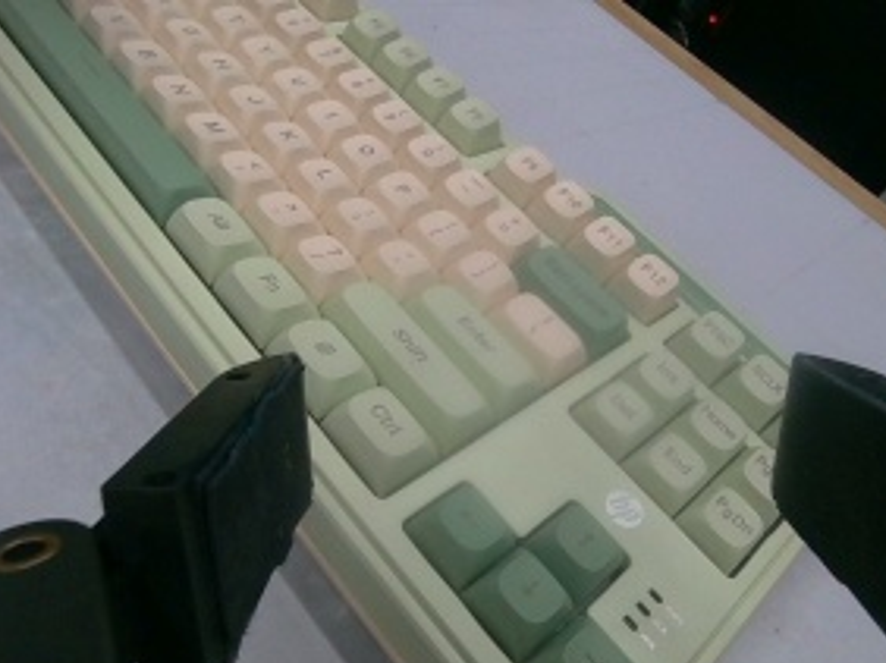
[request] In standard image coordinates, where y grows downward, which of the Ctrl key at (372, 428) or the green space bar has the smaller y value?
[reply] the green space bar
[request] Seen from the camera, does reaching the Ctrl key at (372, 428) from its right put the hand between the green space bar and the Ctrl key at (372, 428)?
[reply] no
[request] If the image is turned a quarter turn counterclockwise, does the Ctrl key at (372, 428) end up higher or lower than the green space bar?
[reply] higher
